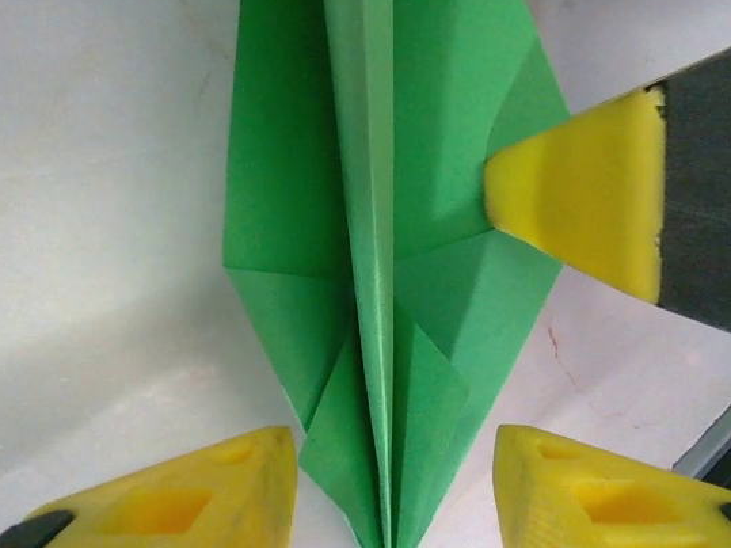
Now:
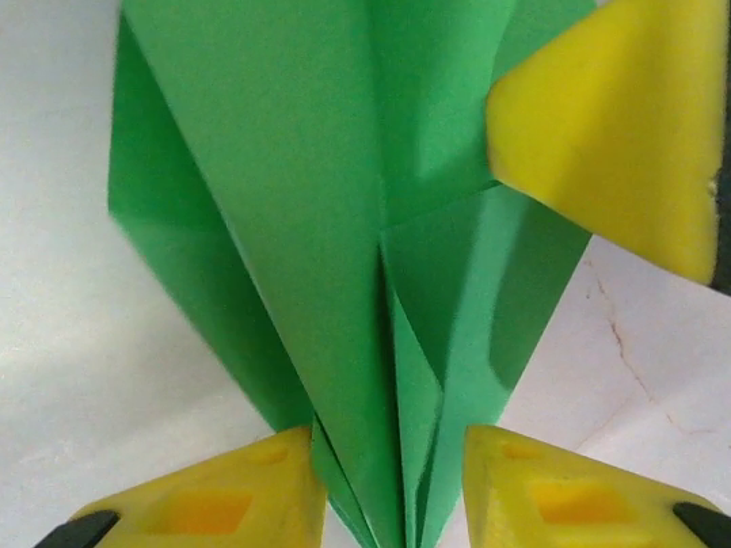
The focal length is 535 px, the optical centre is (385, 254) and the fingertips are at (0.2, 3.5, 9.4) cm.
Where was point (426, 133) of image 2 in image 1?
[435, 187]
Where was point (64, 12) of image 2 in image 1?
[123, 77]
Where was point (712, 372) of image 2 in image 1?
[621, 366]
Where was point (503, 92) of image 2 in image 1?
[500, 164]
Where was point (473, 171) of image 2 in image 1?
[473, 218]
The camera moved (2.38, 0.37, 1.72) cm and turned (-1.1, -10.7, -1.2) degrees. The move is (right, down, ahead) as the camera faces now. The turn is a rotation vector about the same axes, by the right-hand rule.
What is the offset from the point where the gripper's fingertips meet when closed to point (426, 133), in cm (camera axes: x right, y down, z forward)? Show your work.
Same point in image 1: (435, 187)
Lens distortion: small
With the camera's turn undone = (435, 187) rotated by (1.1, 10.7, 1.2) degrees = (541, 176)
Parallax in x = 541 − 426 = 115 px
Pixels from centre = 541 − 385 = 156 px
Depth = (focal length × move right − pixels from centre × move ahead) / parallax = (535 × 2.38 − 156 × 1.72) / 115 = (1273.3 − 268.32) / 115 = 1004.98 / 115 = 8.7 cm
Right of the camera = (x − centre x) × depth / focal length = (426 − 385) × 8.7 / 535 = 0.7 cm
Down from the camera = (y − centre y) × depth / focal length = (133 − 254) × 8.7 / 535 = -2.0 cm
Offset = (right, down, depth) − fingertips = (0.7, -2.0, 8.7) − (0.2, 3.5, 9.4) = (0.5, -5.5, -0.7) cm
Between the fingers? no
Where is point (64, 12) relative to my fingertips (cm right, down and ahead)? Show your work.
Same point in image 1: (123, 77)
Lens distortion: small
With the camera's turn undone = (123, 77) rotated by (1.1, 10.7, 1.2) degrees = (240, 74)
Parallax in x = 240 − 64 = 176 px
Pixels from centre = 240 − 385 = -145 px
Depth = (focal length × move right − pixels from centre × move ahead) / parallax = (535 × 2.38 − (-145) × 1.72) / 176 = (1273.3 − (-249.4)) / 176 = 1522.7 / 176 = 8.7 cm
Right of the camera = (x − centre x) × depth / focal length = (64 − 385) × 8.7 / 535 = -5.2 cm
Down from the camera = (y − centre y) × depth / focal length = (12 − 254) × 8.7 / 535 = -3.9 cm
Offset = (right, down, depth) − fingertips = (-5.2, -3.9, 8.7) − (0.2, 3.5, 9.4) = (-5.4, -7.4, -0.7) cm
Between the fingers? no
